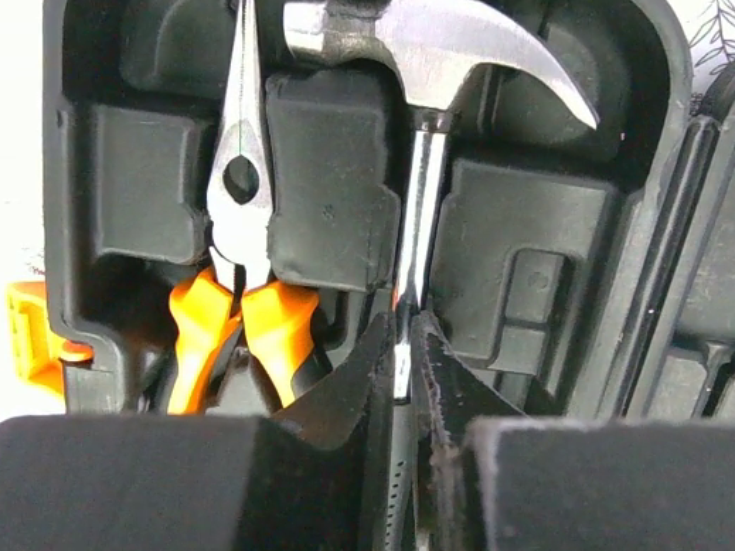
Input: Can you see whether the point at 21,241 or the point at 453,150 is farther from the camera? Reply in plain English.
Output: The point at 21,241 sits farther back.
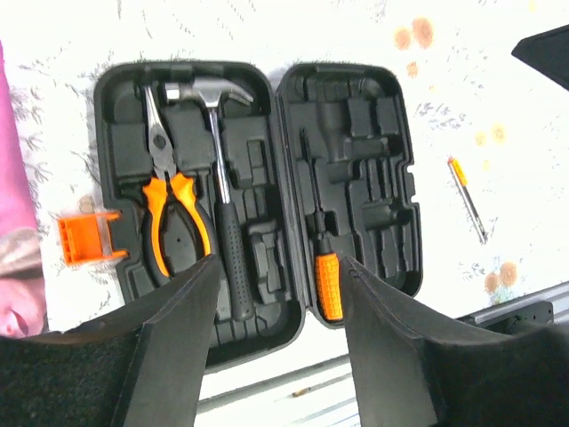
Input: Can you see whether the point at 452,77 or the point at 337,346 is farther from the camera? Reply in plain English.
Output: The point at 452,77 sits farther back.
